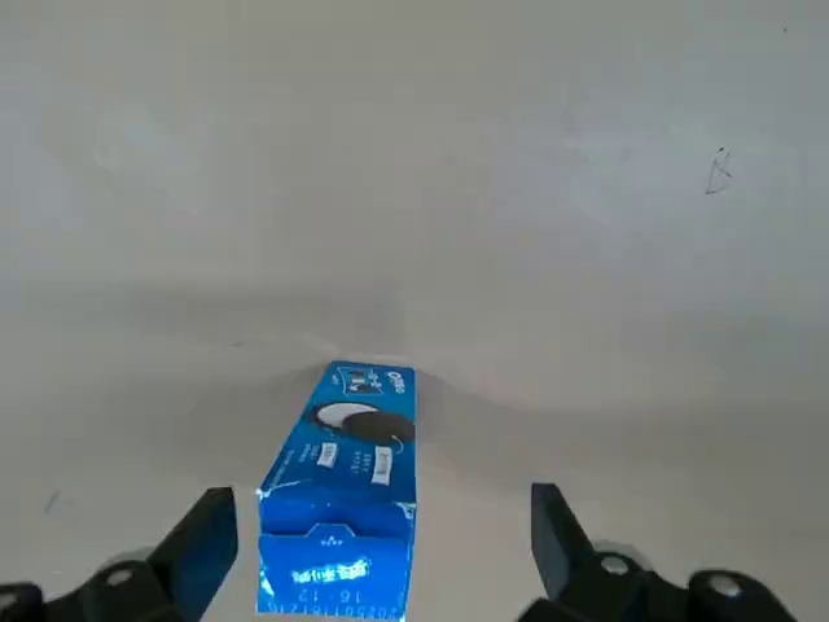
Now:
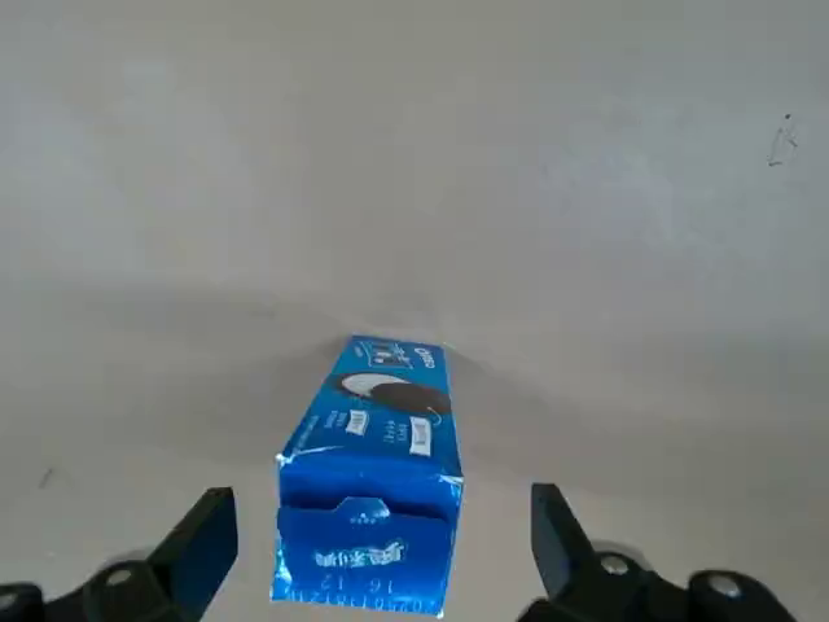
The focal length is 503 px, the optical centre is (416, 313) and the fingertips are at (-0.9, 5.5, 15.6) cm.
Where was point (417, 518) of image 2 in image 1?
[378, 540]
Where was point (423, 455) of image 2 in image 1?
[383, 484]
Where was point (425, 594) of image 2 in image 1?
[388, 603]
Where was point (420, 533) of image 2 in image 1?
[381, 551]
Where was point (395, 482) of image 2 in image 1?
[358, 510]
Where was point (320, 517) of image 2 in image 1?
[295, 541]
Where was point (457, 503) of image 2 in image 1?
[412, 525]
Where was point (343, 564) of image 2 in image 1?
[317, 580]
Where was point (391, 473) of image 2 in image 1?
[354, 502]
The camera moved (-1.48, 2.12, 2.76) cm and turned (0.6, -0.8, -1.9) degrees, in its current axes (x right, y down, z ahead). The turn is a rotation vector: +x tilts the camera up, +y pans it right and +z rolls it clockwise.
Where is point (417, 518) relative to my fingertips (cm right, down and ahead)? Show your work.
Match in image 1: (378, 540)
Lens distortion: small
With the camera's turn undone = (378, 540) rotated by (-0.6, 0.8, 1.9) degrees = (377, 545)
Disparity in x = 377 - 417 = -40 px
Pixels from centre = 377 - 416 = -39 px
Depth = (focal length · move right - pixels from centre · move ahead) / disparity = (503 · (-1.48) - (-39) · 2.76) / (-40) = (-744.44 - (-107.64)) / (-40) = -636.8 / (-40) = 15.9 cm
Right of the camera = (x - centre x) · depth / focal length = (417 - 416) · 15.9 / 503 = 0.0 cm
Down from the camera = (y - centre y) · depth / focal length = (518 - 313) · 15.9 / 503 = 6.5 cm
From the fingertips = (right, down, depth) - fingertips = (0.0, 6.5, 15.9) - (-0.9, 5.5, 15.6) = (0.9, 1.0, 0.3) cm
Is that point where the fingertips would close? maybe
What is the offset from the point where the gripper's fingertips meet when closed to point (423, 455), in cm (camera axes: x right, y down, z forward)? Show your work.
Match in image 1: (383, 484)
Lens distortion: small
With the camera's turn undone = (383, 484) rotated by (-0.6, 0.8, 1.9) degrees = (384, 489)
Disparity in x = 384 - 423 = -39 px
Pixels from centre = 384 - 416 = -32 px
Depth = (focal length · move right - pixels from centre · move ahead) / disparity = (503 · (-1.48) - (-32) · 2.76) / (-39) = (-744.44 - (-88.32)) / (-39) = -656.12 / (-39) = 16.8 cm
Right of the camera = (x - centre x) · depth / focal length = (423 - 416) · 16.8 / 503 = 0.2 cm
Down from the camera = (y - centre y) · depth / focal length = (455 - 313) · 16.8 / 503 = 4.7 cm
From the fingertips = (right, down, depth) - fingertips = (0.2, 4.7, 16.8) - (-0.9, 5.5, 15.6) = (1.1, -0.8, 1.2) cm
Is that point where the fingertips would close? maybe
